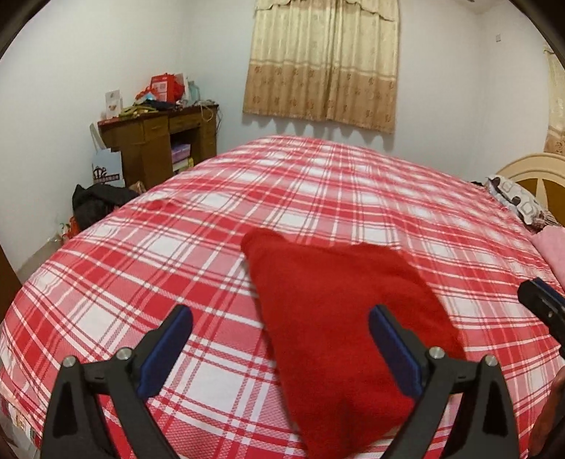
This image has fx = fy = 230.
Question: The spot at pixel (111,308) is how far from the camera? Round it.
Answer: 19 centimetres

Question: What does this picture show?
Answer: A robot gripper's black fingers reach over a bed with a red and white plaid cover, where a piece of dark red fabric is lying.

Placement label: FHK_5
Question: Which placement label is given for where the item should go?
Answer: FHK_5

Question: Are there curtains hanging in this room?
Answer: Yes, there are.

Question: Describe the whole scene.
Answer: A bedroom with pale walls holds a large bed covered in red and white plaid, with a crumpled dark red cloth spread on it. Patterned beige curtains hang at the back, and a wooden desk with various items on top stands to the left. Black gripper fingers enter from the bottom and right edges.

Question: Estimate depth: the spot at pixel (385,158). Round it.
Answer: 108 centimetres

